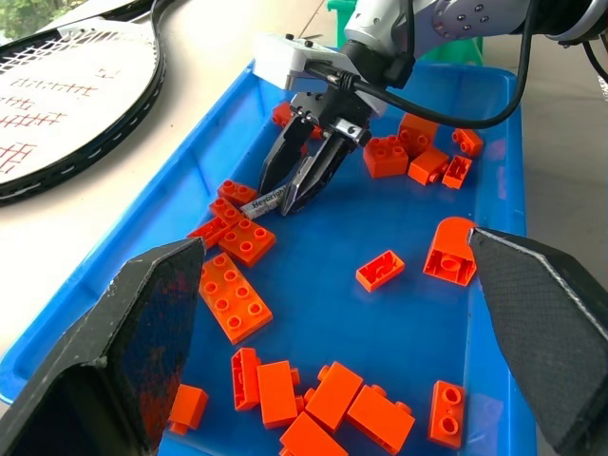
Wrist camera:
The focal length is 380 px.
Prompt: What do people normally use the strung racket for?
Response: It is normally used to hit a ball in a sport such as tennis.

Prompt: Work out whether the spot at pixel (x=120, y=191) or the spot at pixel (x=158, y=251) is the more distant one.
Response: the spot at pixel (x=120, y=191)

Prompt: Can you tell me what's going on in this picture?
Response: A robot arm's gripper is reaching into a blue tray of orange toy bricks, with a racket lying beside the tray and another gripper's dark fingers in the foreground.

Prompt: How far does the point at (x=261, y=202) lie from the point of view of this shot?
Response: 0.289 meters

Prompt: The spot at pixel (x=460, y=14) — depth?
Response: 0.245 meters

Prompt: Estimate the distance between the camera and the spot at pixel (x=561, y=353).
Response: 0.064 meters

